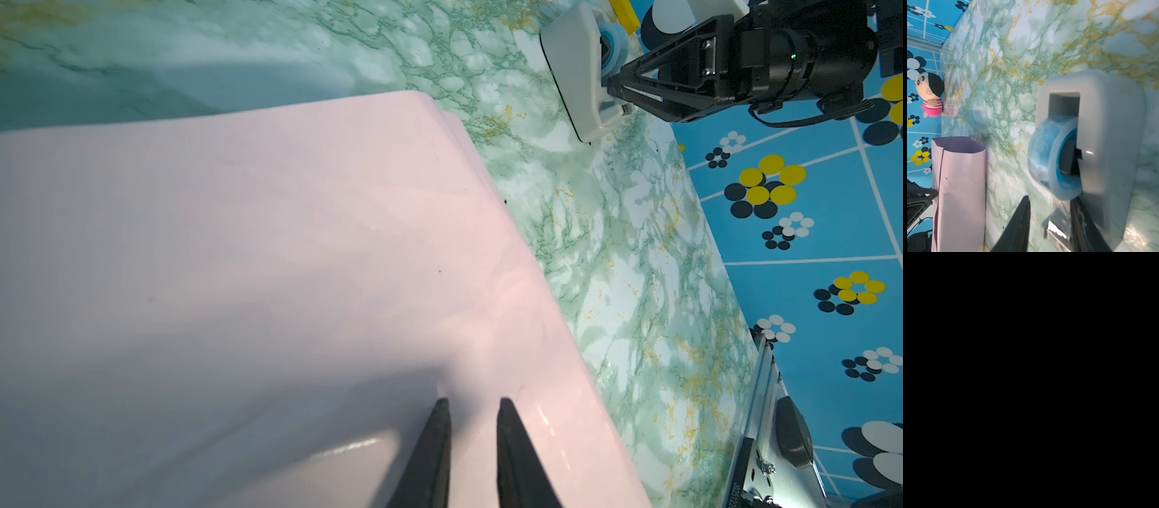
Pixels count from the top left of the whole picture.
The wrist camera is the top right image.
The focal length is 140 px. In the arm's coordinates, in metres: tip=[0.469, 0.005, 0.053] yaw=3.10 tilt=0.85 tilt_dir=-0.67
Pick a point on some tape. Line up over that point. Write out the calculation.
Tape: pixel (1046, 156)
Going straight down, the gripper lands at: (1080, 183)
Error right in the picture ≈ 0.015 m (measured parallel to the ground, though from here the point appears left of the landing spot)
Error up in the picture ≈ 0.035 m
Picture right, in the arm's axes = (cos(yaw), sin(yaw)) = (cos(3.10), sin(3.10)) = (-0.999, 0.042)
Picture up, in the arm's axes = (-sin(yaw), cos(yaw)) = (-0.042, -0.999)
Move = error right × picture right + error up × picture up = 0.015 × (-0.999, 0.042) + 0.035 × (-0.042, -0.999) = (-0.016, -0.034) m
Goal = tip + move = (0.469, 0.005) + (-0.016, -0.034) = (0.453, -0.029) m
Length of the move = √((-0.016)² + (-0.034)²) = 0.038 m
Lined up before moving (within 0.02 m)? 0.038 ≥ 0.02, so no
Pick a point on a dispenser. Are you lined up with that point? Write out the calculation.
Dispenser: pixel (1109, 130)
Going straight down, the gripper lands at: (1080, 183)
Error right in the picture ≈ 0.040 m
Error up in the picture ≈ 0.048 m
Picture right, in the arm's axes = (cos(yaw), sin(yaw)) = (cos(3.10), sin(3.10)) = (-0.999, 0.042)
Picture up, in the arm's axes = (-sin(yaw), cos(yaw)) = (-0.042, -0.999)
Move = error right × picture right + error up × picture up = 0.040 × (-0.999, 0.042) + 0.048 × (-0.042, -0.999) = (-0.042, -0.046) m
Goal = tip + move = (0.469, 0.005) + (-0.042, -0.046) = (0.427, -0.041) m
Length of the move = √((-0.042)² + (-0.046)²) = 0.062 m
Lined up (within 0.02 m)? 0.062 ≥ 0.02, so no
